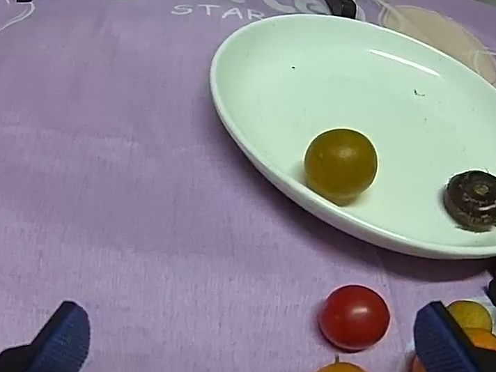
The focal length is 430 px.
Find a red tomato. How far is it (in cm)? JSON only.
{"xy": [352, 316], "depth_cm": 17.1}
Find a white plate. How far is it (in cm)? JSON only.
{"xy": [286, 77], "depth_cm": 32.2}
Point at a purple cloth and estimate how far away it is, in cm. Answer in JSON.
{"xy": [4, 159], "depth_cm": 21.1}
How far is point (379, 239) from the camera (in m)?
0.19
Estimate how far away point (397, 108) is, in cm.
32.4
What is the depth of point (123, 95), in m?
0.27
